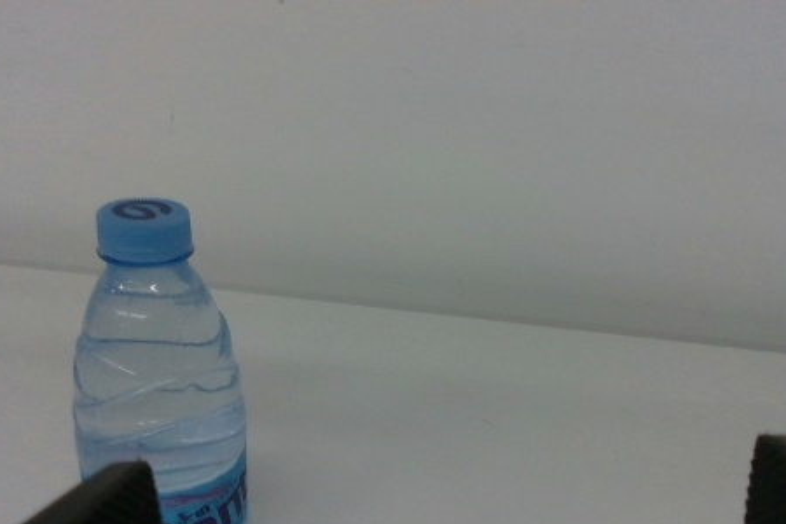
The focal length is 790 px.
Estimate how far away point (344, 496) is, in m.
0.40
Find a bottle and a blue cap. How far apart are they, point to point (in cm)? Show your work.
Bottle: at (159, 413), depth ≈ 29.2 cm
Blue cap: at (144, 234), depth ≈ 26.9 cm
Difference across the image ≈ 6.3 cm
Depth difference = 29.2 − 26.9 = 2.3 cm
Straight-line distance = √(difference across the image² + depth difference²) = √(6.3² + 2.3²) = 6.7 cm
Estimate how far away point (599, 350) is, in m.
0.57
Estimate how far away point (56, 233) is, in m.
0.65
